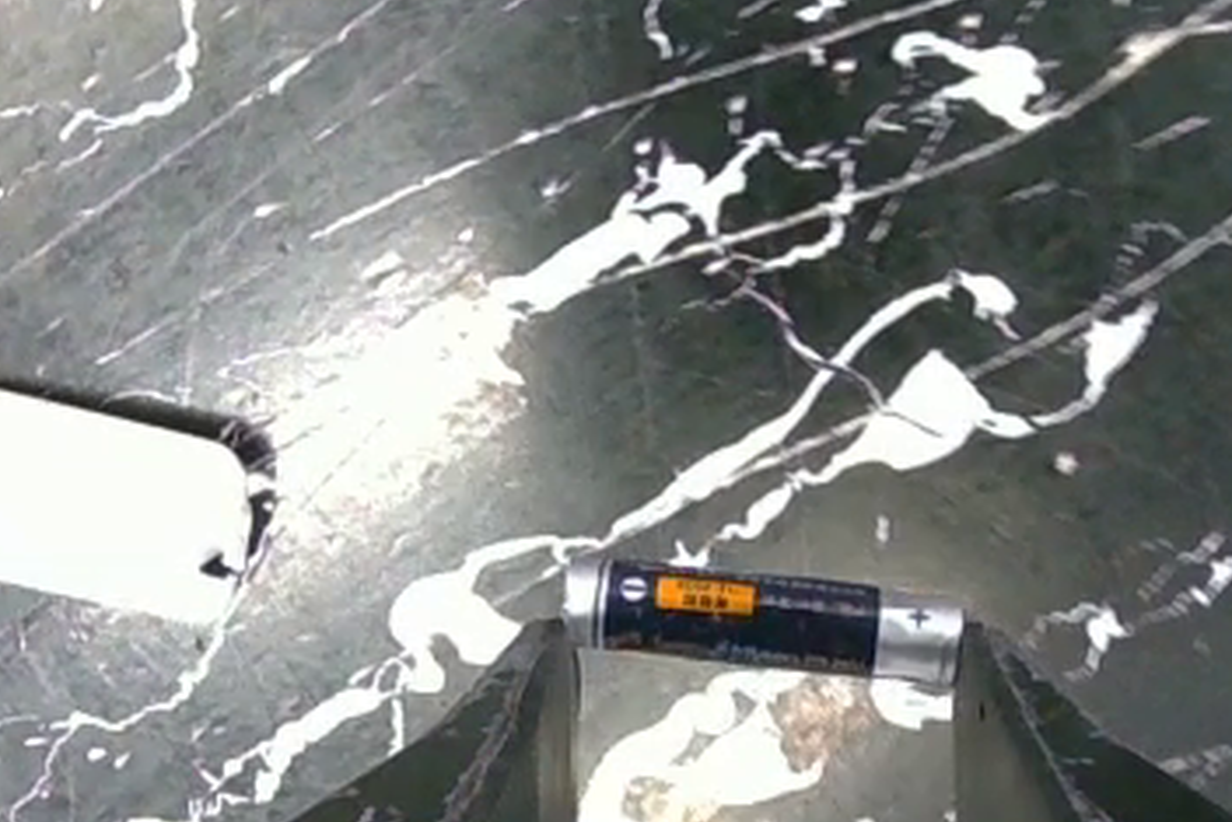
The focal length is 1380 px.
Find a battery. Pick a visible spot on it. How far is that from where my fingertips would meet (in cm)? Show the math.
Where the fingertips would meet: pixel (777, 662), depth ≈ 14.9 cm
Battery: pixel (621, 606), depth ≈ 14.3 cm
Ahead = object depth − fingertip depth = 14.3 − 14.9 = -0.6 cm
Right of the fingertips ≈ -1.6 cm
Down from the fingertips ≈ -0.7 cm
Total distance = √(ahead² + right² + down²) = √((-0.6)² + (-1.6)² + (-0.7)²) = 1.8 cm
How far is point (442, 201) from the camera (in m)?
0.19
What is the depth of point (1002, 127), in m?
0.19
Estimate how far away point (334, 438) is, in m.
0.20
